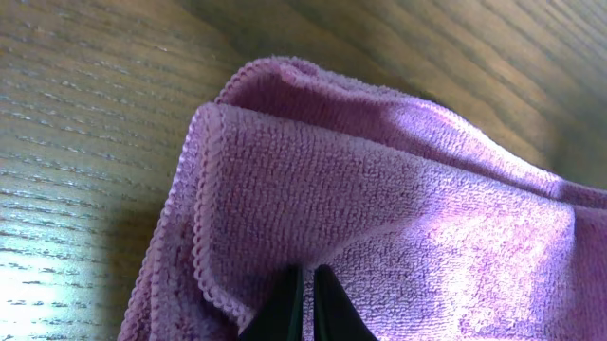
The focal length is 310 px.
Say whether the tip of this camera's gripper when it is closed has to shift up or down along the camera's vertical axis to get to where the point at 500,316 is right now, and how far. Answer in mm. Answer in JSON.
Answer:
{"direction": "down", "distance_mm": 32}

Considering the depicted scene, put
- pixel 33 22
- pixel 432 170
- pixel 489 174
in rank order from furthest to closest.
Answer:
pixel 489 174 → pixel 432 170 → pixel 33 22

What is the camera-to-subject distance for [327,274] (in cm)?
8.4

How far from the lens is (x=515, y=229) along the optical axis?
131 mm

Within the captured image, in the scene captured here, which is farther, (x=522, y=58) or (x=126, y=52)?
(x=522, y=58)

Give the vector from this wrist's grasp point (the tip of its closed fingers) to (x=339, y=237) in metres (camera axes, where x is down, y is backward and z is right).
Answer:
(-0.013, 0.000, 0.011)

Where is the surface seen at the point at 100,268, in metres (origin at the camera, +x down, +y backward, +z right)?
(0.026, -0.083, -0.056)

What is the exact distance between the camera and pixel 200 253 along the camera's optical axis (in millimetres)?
78

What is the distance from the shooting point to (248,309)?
0.084 meters

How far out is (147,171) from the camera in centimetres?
8.7

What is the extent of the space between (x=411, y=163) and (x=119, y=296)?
0.096 metres

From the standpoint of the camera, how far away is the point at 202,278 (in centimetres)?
7.8

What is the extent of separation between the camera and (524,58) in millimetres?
153

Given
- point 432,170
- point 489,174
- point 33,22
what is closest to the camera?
point 33,22

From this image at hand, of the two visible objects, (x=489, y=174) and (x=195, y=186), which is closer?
(x=195, y=186)

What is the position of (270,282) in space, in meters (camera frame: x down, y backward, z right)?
(0.032, -0.087, -0.010)

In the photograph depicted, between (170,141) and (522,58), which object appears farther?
(522,58)

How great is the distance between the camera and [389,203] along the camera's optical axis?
100 millimetres

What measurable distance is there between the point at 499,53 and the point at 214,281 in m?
0.158

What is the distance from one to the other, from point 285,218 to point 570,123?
18.2 cm

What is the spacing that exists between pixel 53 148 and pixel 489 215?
147mm

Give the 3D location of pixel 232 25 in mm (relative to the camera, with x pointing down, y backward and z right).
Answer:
(-45, -95, -23)

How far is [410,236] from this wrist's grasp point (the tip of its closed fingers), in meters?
0.042

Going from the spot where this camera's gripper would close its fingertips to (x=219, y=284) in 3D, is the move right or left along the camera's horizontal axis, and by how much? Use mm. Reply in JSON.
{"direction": "left", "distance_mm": 22}

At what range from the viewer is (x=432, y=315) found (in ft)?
0.384

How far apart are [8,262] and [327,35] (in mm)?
112

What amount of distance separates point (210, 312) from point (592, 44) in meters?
0.243
